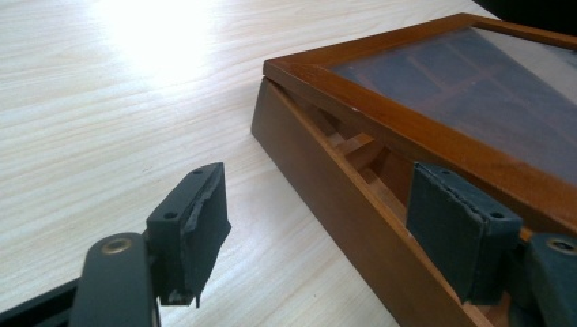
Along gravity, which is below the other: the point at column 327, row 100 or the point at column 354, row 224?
The point at column 354, row 224
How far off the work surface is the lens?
Approximately 6.6 inches
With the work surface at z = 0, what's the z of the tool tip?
Approximately 3.0 inches
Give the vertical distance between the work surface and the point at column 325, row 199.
Approximately 0.8 inches
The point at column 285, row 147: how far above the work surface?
Approximately 0.8 inches
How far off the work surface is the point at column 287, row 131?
Approximately 1.2 inches
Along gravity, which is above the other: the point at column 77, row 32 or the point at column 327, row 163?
The point at column 327, row 163
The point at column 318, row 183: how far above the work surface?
Approximately 0.9 inches
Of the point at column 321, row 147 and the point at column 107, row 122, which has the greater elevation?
The point at column 321, row 147
